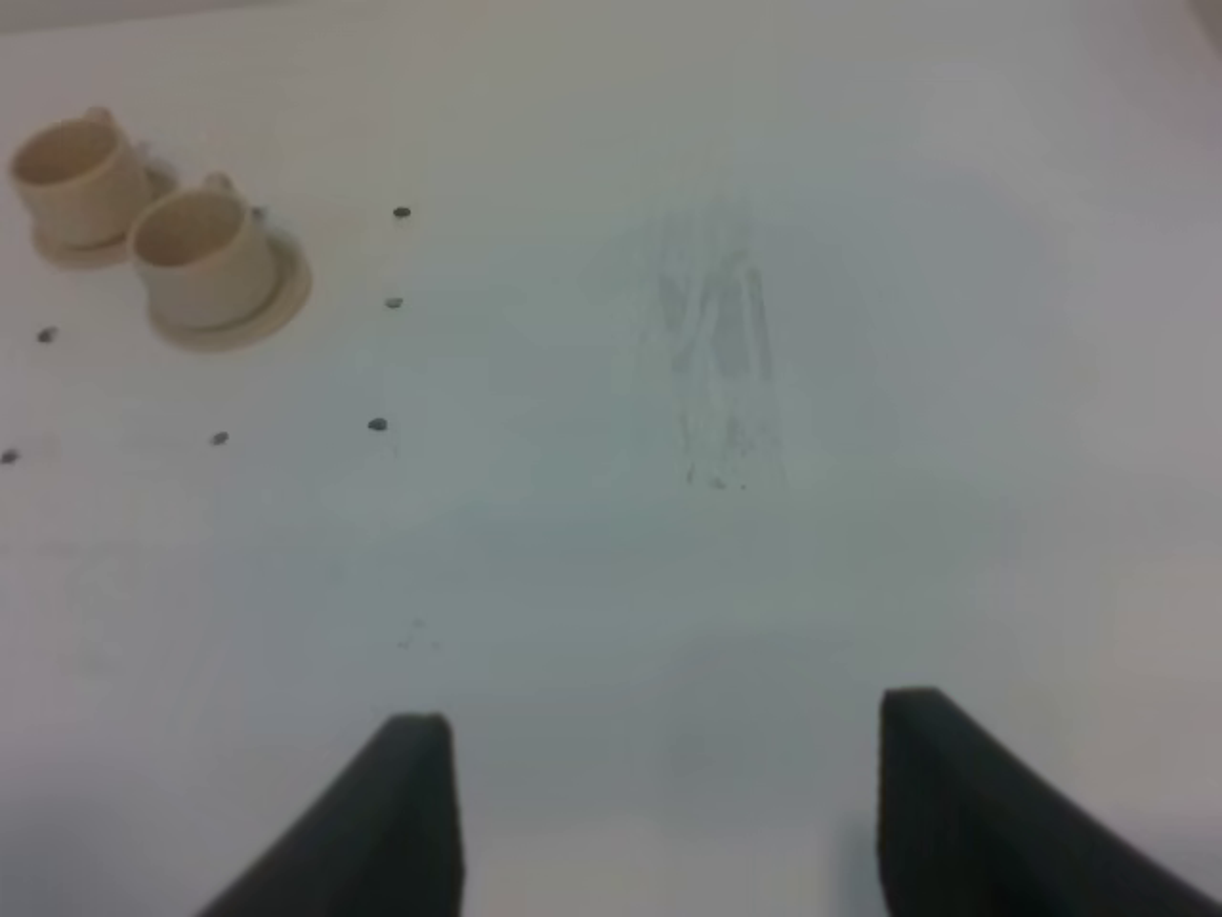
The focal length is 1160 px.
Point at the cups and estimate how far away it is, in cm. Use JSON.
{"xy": [79, 182], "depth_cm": 54.6}
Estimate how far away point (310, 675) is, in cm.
42.0
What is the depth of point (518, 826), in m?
0.38
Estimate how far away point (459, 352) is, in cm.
51.4
